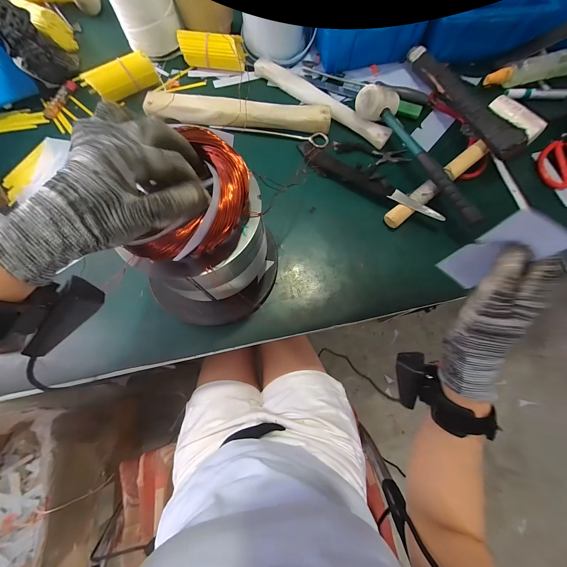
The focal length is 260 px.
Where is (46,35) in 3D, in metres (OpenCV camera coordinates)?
(-0.463, -0.485, 0.498)

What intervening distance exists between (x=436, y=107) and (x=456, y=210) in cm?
24.7

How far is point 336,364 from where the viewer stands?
1.08 metres

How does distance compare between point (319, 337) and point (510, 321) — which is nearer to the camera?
point (510, 321)

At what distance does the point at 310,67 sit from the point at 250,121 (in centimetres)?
18.6

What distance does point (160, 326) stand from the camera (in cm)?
40.3

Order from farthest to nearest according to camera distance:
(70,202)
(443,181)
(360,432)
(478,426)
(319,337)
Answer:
(319,337) → (360,432) → (443,181) → (478,426) → (70,202)

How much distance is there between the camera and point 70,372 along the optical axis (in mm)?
388

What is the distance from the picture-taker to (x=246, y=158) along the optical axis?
444 millimetres

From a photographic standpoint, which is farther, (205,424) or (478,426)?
(205,424)

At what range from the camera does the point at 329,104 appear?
46.2cm

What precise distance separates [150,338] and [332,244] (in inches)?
12.88

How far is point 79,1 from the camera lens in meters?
0.54

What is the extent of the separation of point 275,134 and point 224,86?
0.16m

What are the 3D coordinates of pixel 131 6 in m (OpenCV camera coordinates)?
(-0.271, -0.492, 0.453)

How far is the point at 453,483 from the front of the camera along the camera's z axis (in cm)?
26.3

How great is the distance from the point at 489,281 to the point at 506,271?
1.4 cm

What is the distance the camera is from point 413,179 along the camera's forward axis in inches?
16.87

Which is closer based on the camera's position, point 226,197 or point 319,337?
point 226,197

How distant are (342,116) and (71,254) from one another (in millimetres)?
470

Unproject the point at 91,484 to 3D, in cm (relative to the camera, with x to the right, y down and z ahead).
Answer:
(-49.1, 51.3, 65.3)

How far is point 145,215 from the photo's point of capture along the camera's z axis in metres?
0.19

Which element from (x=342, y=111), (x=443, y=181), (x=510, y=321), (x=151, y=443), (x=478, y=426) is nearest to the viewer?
(x=510, y=321)
